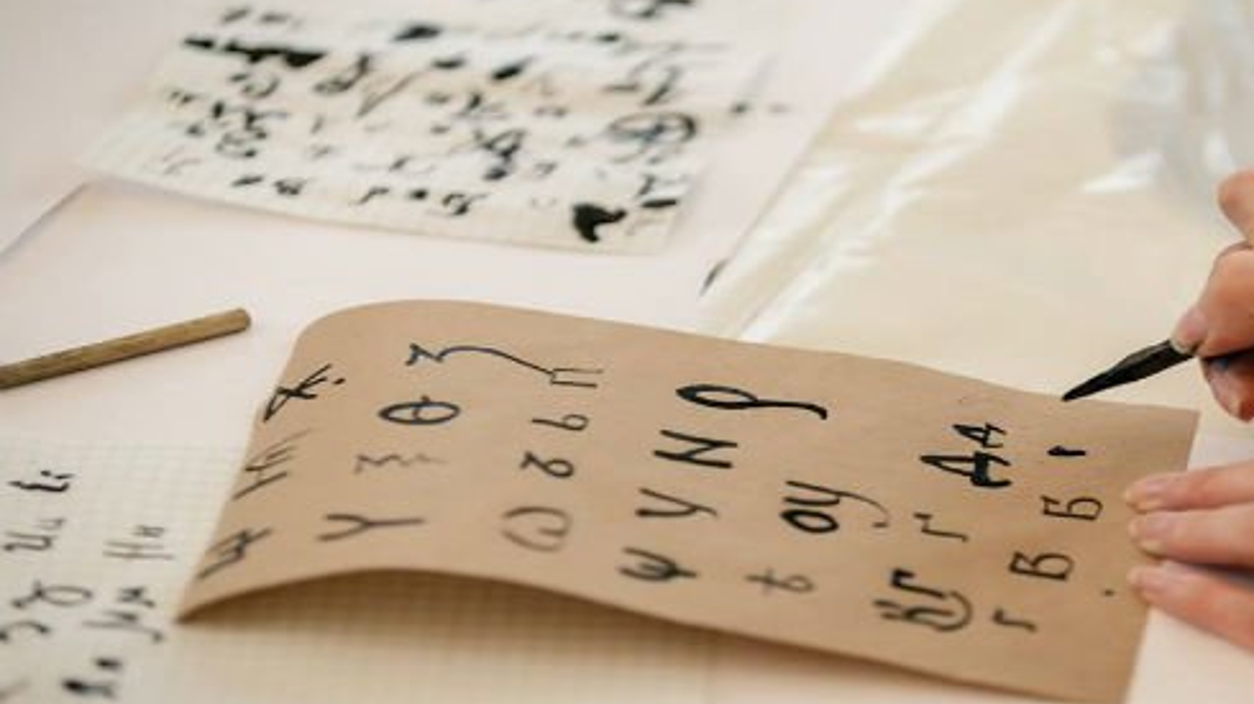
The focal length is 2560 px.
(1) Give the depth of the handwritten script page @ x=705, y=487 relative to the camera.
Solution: 58.4 cm
